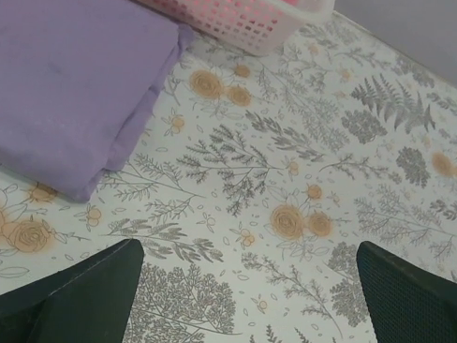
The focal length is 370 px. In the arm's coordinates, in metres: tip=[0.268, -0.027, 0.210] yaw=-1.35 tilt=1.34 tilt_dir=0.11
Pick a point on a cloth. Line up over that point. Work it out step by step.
Cloth: pixel (65, 63)
Where the gripper would land: (157, 314)
Gap right in the image ≈ -0.112 m
Gap up in the image ≈ 0.208 m
Image right, in the arm's axes = (cos(yaw), sin(yaw)) = (cos(-1.35), sin(-1.35)) = (0.219, -0.976)
Image up, in the arm's axes = (-sin(yaw), cos(yaw)) = (0.976, 0.219)
Move = gap right · image right + gap up · image up = -0.112 · (0.219, -0.976) + 0.208 · (0.976, 0.219) = (0.178, 0.155) m
New position = tip + move = (0.268, -0.027) + (0.178, 0.155) = (0.446, 0.128) m
Distance to move = √(0.178² + 0.155²) = 0.236 m
Already lined up (within 0.02 m)? 0.236 ≥ 0.02, so no
